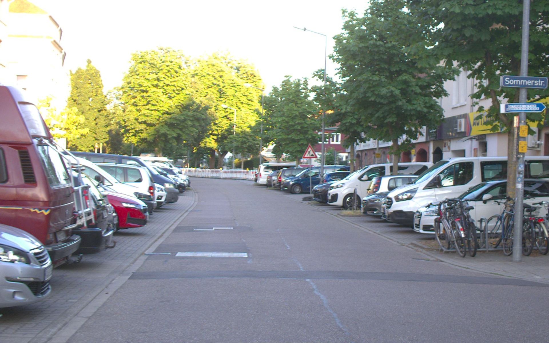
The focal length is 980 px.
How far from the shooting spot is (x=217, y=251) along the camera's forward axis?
19021 millimetres

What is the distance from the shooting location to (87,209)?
11.9 meters

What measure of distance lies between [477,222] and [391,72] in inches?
667

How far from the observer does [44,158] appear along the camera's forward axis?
1159cm

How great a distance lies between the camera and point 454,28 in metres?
22.7

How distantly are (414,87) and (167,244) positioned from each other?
15988mm

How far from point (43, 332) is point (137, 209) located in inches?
509

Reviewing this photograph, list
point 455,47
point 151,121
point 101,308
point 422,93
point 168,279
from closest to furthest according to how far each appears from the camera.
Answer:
1. point 101,308
2. point 168,279
3. point 455,47
4. point 422,93
5. point 151,121

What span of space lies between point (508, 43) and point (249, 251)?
311 inches

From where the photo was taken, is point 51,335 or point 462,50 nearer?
point 51,335

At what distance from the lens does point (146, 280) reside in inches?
549

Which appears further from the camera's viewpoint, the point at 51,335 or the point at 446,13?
the point at 446,13

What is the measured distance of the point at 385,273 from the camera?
1538 centimetres

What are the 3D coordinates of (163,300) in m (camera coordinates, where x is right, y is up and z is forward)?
(-1.31, -1.58, 11.80)

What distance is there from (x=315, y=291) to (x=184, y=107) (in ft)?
184

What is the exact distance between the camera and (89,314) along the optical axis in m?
10.7

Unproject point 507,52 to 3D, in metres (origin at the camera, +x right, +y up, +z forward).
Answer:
(4.86, 2.39, 20.32)

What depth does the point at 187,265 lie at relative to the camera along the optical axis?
1603 centimetres

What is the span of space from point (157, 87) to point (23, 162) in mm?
55495

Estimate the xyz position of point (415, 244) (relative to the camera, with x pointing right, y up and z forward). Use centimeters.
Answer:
(326, -174, 2244)

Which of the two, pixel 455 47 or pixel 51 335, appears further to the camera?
pixel 455 47

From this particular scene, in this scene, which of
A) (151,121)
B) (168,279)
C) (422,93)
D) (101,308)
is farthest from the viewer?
(151,121)

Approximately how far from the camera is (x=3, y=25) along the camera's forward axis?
67548 millimetres
